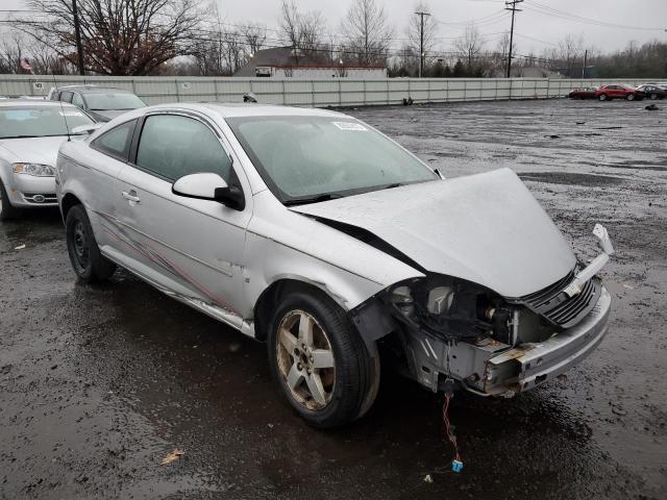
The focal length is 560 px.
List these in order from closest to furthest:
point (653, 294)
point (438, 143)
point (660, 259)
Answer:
point (653, 294) → point (660, 259) → point (438, 143)

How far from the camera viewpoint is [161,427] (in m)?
3.04

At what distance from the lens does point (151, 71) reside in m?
47.1

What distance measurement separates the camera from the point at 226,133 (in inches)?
140

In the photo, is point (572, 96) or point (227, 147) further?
point (572, 96)

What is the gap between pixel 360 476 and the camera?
2629 millimetres

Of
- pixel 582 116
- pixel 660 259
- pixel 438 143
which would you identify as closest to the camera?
pixel 660 259

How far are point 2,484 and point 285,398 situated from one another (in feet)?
4.68

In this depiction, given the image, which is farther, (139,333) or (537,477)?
(139,333)

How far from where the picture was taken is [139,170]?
165 inches

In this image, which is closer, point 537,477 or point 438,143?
point 537,477

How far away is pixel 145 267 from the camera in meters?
4.25

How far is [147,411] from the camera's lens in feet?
10.4

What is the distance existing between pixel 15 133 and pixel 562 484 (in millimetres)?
8452

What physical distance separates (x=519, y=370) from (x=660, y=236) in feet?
16.8

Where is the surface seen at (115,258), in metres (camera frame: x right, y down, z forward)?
(-1.80, 0.07, 4.63)

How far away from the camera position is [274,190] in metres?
3.24

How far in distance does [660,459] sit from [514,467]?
0.72m

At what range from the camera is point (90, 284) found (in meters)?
5.23

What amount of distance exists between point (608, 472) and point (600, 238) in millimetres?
1367

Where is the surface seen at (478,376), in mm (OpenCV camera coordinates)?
(645, 562, 2486)

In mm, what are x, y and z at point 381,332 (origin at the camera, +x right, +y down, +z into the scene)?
(227, 387, 2621)

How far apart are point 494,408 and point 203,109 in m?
2.70
